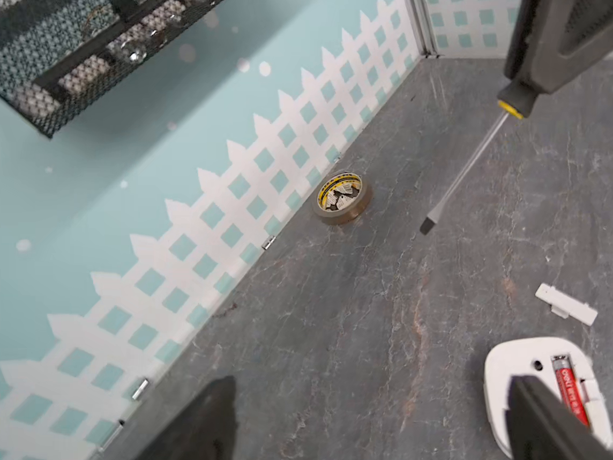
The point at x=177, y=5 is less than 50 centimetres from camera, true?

yes

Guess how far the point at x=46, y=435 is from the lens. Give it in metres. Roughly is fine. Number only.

0.54

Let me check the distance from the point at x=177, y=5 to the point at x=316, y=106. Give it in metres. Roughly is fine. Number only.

0.36

